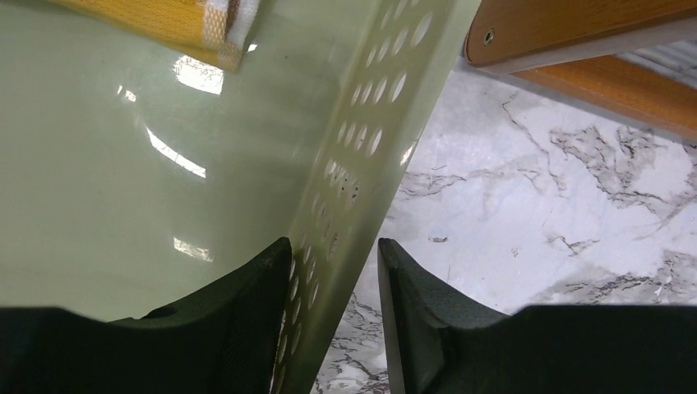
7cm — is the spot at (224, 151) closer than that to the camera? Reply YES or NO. NO
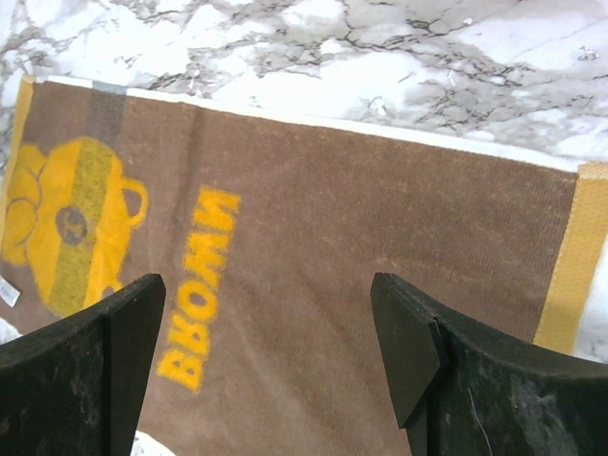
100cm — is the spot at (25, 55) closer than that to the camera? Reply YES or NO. YES
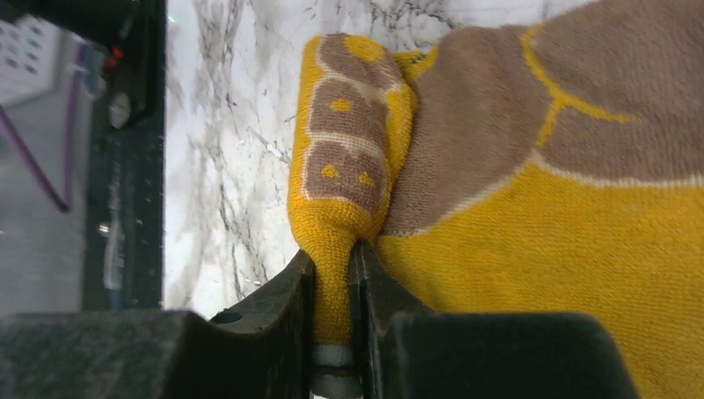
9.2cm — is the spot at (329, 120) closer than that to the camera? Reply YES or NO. NO
